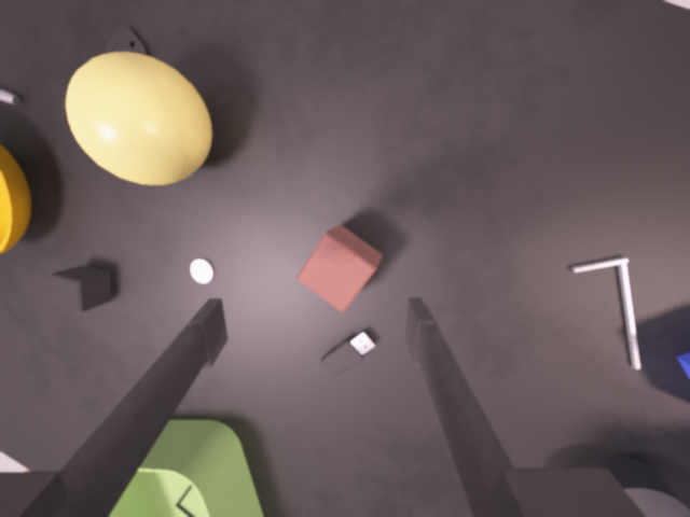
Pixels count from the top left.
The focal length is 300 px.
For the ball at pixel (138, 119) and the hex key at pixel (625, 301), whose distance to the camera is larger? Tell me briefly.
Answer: Farther: the hex key
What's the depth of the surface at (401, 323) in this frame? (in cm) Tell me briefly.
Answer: 20.0 cm or so.
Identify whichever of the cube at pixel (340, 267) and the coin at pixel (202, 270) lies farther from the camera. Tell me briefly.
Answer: the coin
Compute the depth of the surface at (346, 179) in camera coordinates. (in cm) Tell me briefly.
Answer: Looks like 18.6 cm.
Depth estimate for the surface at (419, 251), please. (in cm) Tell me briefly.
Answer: I'd say 18.6 cm.
